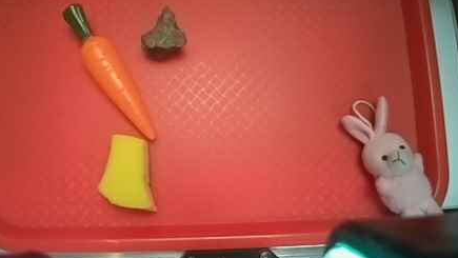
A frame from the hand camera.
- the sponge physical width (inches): 1.3
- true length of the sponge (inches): 2.2
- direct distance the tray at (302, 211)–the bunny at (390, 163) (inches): 3.1
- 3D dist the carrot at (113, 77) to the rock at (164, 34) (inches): 2.1
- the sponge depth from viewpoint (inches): 10.3
